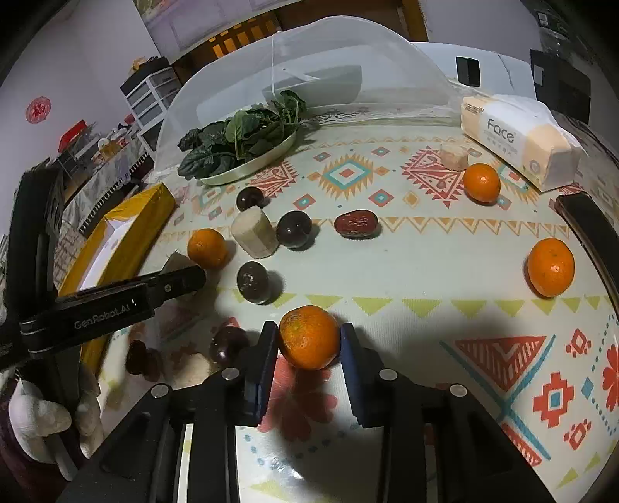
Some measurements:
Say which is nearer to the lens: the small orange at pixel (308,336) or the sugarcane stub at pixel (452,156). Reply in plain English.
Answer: Out of the small orange at pixel (308,336) and the sugarcane stub at pixel (452,156), closest to the camera is the small orange.
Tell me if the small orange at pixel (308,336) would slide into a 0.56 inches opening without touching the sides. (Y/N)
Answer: N
